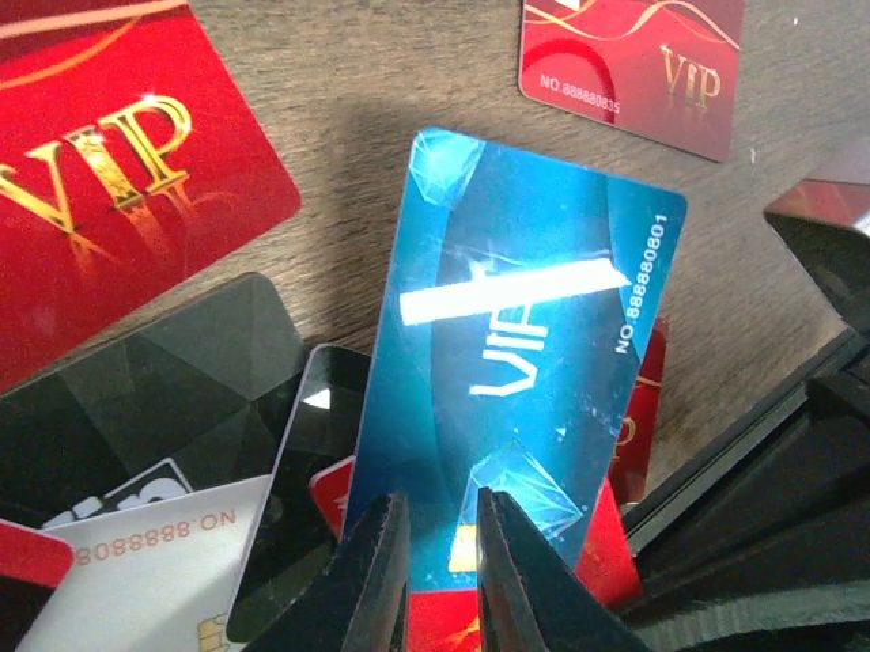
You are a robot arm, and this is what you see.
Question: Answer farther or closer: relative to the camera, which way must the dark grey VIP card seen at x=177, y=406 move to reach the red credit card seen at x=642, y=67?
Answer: Farther.

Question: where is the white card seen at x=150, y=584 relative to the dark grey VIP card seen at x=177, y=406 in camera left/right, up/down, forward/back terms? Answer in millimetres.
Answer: 4 mm to the left, 28 mm down, 0 mm back.

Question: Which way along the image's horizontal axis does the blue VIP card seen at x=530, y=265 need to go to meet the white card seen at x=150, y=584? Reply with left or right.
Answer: Left.

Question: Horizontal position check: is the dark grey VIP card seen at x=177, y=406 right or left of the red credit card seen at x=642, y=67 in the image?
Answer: Left.

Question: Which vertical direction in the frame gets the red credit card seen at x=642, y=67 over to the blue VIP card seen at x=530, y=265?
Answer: Down.

